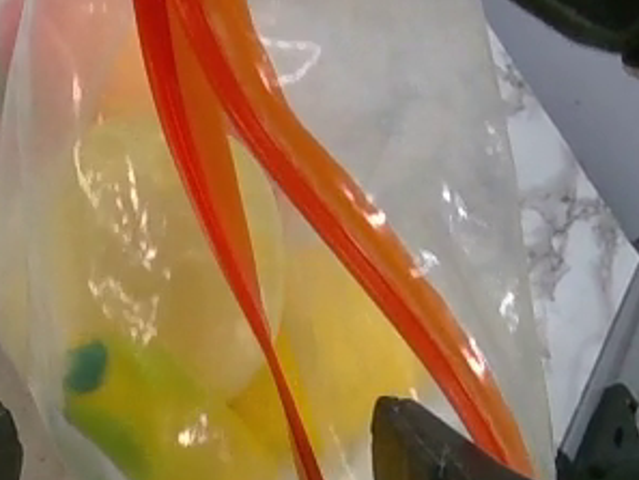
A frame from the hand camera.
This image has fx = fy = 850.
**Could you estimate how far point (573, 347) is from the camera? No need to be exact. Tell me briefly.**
The z-distance from the camera to point (573, 347) is 537 millimeters.

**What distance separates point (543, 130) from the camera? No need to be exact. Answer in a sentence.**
The distance between the camera and point (543, 130) comes out to 640 millimeters.

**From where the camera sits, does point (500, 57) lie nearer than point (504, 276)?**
No

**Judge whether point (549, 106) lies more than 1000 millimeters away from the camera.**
No

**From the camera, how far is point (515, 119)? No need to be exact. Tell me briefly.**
Along the camera's viewing axis, point (515, 119) is 616 millimeters out.

